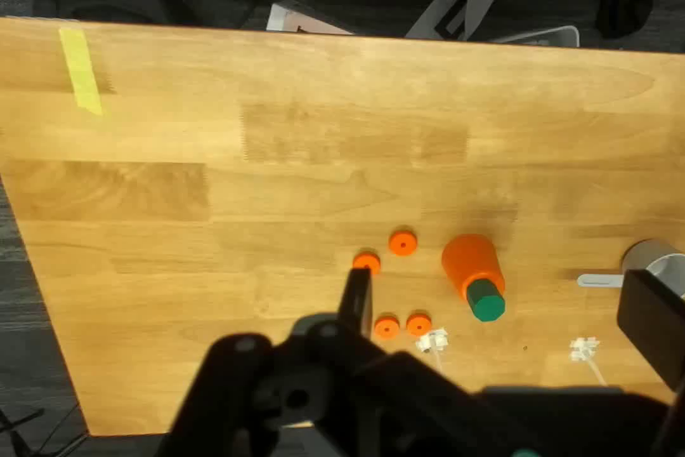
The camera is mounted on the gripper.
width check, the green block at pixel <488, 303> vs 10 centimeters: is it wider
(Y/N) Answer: N.
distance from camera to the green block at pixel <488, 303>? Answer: 53.4 centimeters.
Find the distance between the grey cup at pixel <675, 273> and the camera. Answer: 66.9 centimeters.
